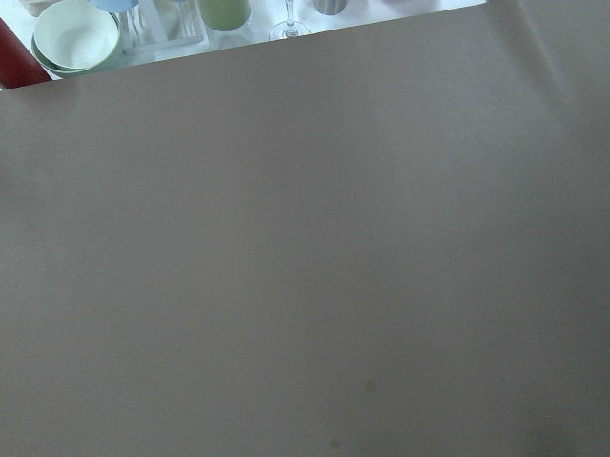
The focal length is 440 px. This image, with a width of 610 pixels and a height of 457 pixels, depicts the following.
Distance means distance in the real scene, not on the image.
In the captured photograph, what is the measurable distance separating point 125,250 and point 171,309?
3.54 inches

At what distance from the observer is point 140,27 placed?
0.702 metres

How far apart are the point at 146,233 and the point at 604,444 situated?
1.775ft

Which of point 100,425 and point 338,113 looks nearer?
point 100,425

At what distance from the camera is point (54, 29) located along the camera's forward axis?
0.661 metres

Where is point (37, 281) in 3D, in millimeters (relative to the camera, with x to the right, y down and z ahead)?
(-303, 57, 500)

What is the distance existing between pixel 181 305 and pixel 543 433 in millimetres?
404

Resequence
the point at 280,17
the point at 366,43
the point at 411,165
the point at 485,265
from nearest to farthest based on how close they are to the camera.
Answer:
the point at 485,265, the point at 411,165, the point at 366,43, the point at 280,17

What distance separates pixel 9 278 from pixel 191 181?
0.759ft

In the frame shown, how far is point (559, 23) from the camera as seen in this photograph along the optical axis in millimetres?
611

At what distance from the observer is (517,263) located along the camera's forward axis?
507 mm

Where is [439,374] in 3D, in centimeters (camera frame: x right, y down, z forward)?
(14.2, 15.2, 47.0)

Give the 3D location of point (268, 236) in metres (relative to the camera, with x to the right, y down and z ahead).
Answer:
(-0.044, 0.006, 0.518)

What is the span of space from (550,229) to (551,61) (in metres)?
0.241

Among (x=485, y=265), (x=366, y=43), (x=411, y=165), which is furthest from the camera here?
(x=366, y=43)

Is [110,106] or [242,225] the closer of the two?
[242,225]

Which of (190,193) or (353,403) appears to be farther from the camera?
(190,193)

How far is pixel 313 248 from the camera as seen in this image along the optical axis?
51.3 cm

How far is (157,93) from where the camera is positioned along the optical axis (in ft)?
1.889

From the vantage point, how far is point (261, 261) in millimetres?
508

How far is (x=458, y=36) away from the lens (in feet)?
1.983

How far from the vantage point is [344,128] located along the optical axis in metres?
0.562

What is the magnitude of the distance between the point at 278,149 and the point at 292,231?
110 mm
